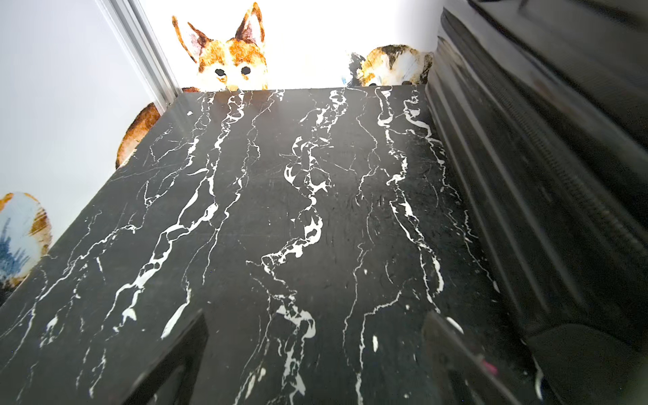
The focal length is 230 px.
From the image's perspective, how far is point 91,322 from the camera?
0.168 m

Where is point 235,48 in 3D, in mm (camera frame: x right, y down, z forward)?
(-142, -242, 392)

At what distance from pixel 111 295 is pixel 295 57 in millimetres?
393

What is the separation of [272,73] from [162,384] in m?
0.436

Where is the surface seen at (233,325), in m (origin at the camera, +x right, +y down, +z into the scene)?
(-0.060, 0.085, 0.162)

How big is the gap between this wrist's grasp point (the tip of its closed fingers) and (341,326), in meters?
0.072

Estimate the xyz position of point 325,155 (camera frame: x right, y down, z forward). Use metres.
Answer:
(0.009, -0.047, 0.271)

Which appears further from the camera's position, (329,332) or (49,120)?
(49,120)

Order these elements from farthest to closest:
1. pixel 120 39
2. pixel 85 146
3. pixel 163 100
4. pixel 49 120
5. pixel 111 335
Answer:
pixel 163 100 → pixel 120 39 → pixel 85 146 → pixel 49 120 → pixel 111 335

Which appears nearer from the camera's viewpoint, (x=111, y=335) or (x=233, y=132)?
(x=111, y=335)

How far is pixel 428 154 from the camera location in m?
0.262

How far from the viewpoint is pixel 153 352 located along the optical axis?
15.4 cm

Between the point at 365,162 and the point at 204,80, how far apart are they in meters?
0.358

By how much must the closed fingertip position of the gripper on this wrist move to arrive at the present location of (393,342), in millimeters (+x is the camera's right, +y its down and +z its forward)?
(50, 39, 55)

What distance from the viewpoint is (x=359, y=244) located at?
196 millimetres

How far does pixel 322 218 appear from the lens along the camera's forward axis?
215 millimetres

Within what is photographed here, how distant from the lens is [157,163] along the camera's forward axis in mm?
279

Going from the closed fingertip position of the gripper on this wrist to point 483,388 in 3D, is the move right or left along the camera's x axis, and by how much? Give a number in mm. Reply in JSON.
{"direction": "right", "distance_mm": 53}

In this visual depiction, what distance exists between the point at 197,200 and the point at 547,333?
0.919ft

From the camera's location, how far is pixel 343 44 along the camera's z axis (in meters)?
0.382

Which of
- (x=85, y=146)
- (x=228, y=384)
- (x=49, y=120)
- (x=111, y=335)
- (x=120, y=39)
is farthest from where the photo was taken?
(x=120, y=39)

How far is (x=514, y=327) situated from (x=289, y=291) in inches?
6.04

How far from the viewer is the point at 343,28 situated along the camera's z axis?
36.8 centimetres

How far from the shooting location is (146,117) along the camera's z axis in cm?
39.7

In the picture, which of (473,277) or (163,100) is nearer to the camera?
(473,277)

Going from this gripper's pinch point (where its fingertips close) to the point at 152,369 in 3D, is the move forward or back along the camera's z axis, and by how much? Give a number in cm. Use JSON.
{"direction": "back", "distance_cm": 2.2}

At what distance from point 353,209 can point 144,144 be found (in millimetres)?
293
